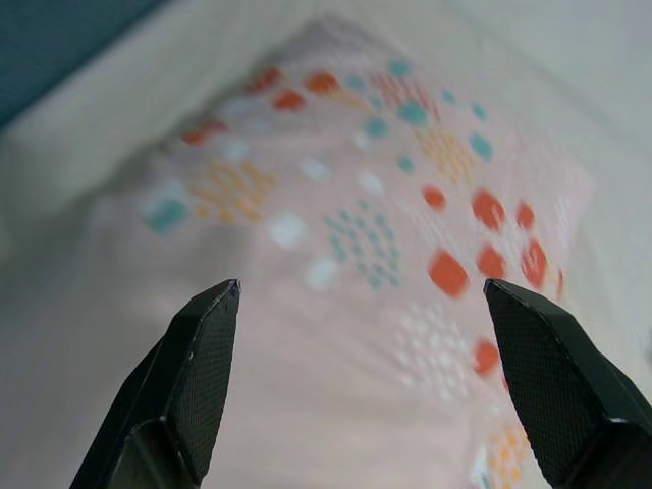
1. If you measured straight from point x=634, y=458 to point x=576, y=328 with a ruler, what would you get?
0.9 inches
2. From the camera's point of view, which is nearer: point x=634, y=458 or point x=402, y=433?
Point x=634, y=458
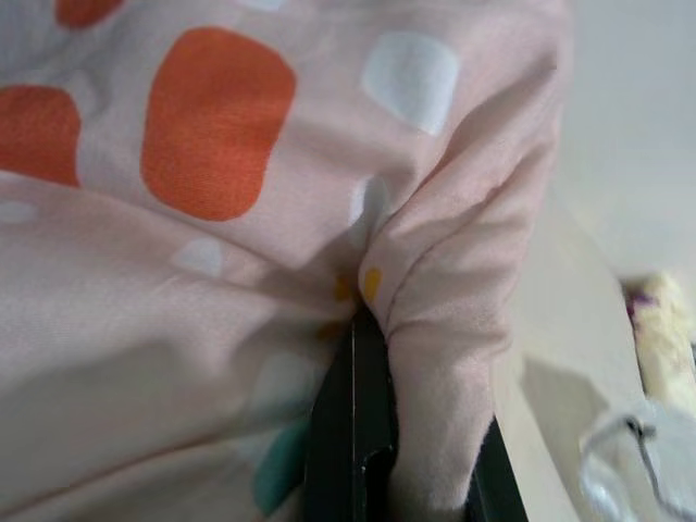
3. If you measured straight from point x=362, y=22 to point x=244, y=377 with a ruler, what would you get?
2.8 inches
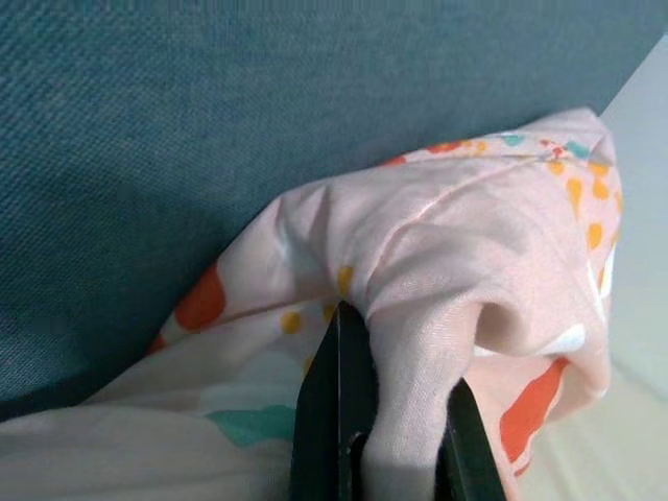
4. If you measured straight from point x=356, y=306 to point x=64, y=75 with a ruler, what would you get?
2.8 inches
